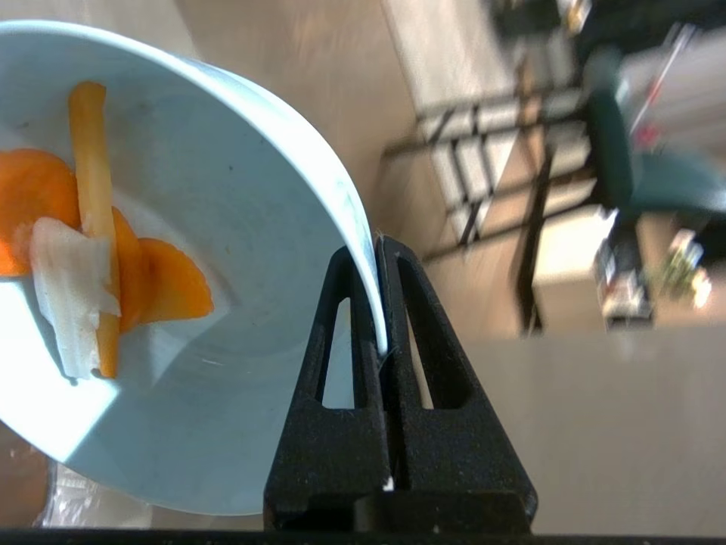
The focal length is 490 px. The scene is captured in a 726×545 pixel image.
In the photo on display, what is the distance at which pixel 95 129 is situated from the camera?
0.373ft

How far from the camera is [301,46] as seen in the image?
1287 millimetres

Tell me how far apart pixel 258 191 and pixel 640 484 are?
629 mm

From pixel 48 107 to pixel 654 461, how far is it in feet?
2.316

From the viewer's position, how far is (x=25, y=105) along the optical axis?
0.106 m

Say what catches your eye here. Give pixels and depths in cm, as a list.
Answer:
- whitish strip (75, 250): 11.9 cm

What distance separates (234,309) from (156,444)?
0.156 feet

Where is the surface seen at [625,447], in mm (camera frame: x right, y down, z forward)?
(333, 222, 637)

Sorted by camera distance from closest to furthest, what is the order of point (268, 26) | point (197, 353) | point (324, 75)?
1. point (197, 353)
2. point (268, 26)
3. point (324, 75)

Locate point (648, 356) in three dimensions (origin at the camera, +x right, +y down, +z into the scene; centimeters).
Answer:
(43.0, 12.6, 76.1)

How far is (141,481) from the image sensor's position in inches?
5.44

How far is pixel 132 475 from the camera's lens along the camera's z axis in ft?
0.454

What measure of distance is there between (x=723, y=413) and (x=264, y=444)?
2.260ft

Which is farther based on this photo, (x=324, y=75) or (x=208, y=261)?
(x=324, y=75)

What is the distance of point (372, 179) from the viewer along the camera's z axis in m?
1.555

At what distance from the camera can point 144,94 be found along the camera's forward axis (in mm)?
118

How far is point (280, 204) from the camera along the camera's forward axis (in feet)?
0.444

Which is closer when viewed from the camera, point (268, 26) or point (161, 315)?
point (161, 315)
